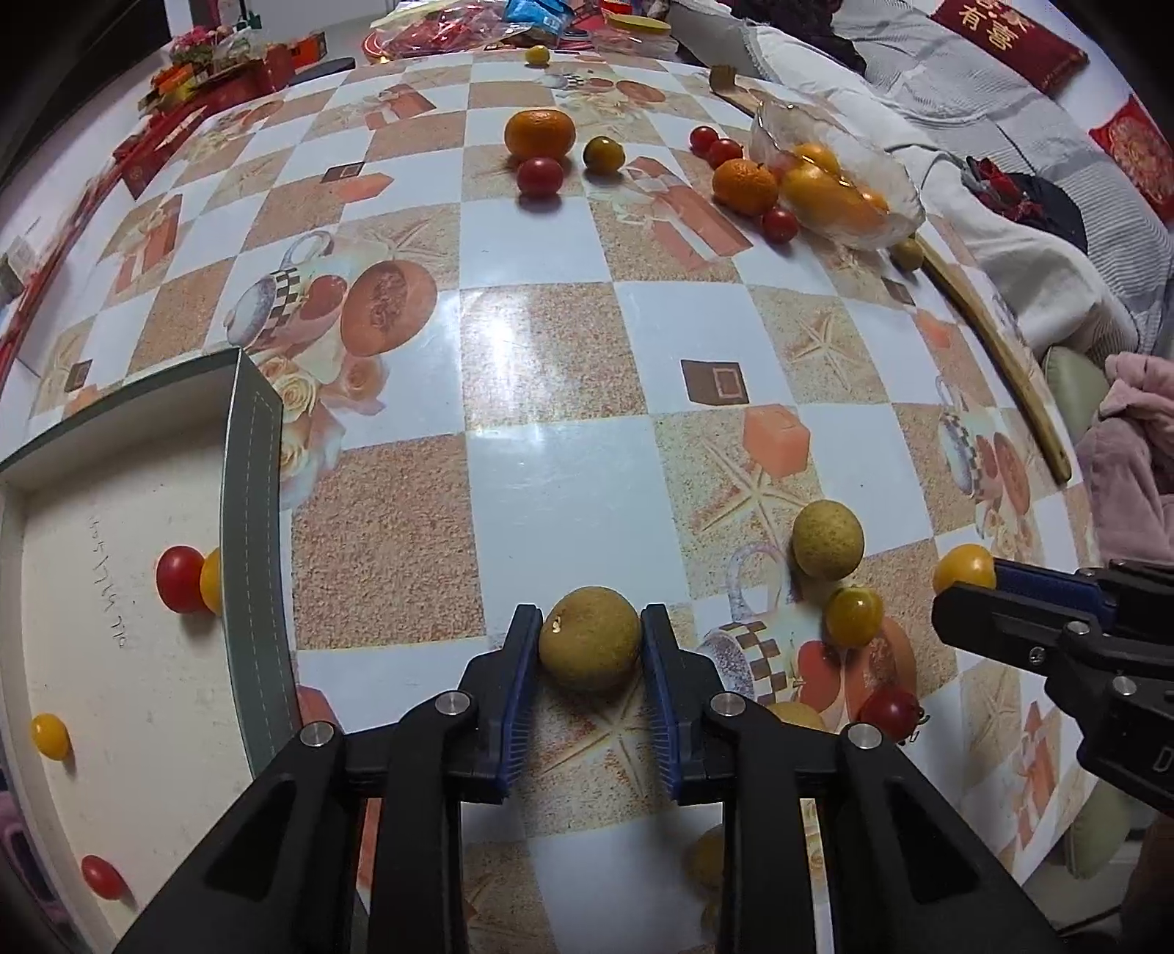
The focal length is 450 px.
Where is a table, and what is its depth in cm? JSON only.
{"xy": [536, 412], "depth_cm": 15.0}
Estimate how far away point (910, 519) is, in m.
0.161
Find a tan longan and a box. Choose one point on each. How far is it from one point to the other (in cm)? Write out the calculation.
Tan longan: at (591, 637), depth ≈ 10.4 cm
Box: at (254, 529), depth ≈ 10.6 cm
Gap in the image plane ≈ 10.2 cm
Depth gap = 10.6 - 10.4 = 0.2 cm
Total distance = √(gap in the image plane² + depth gap²) = √(10.2² + 0.2²) = 10.2 cm
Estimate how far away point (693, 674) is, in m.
0.089
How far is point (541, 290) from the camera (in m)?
0.168
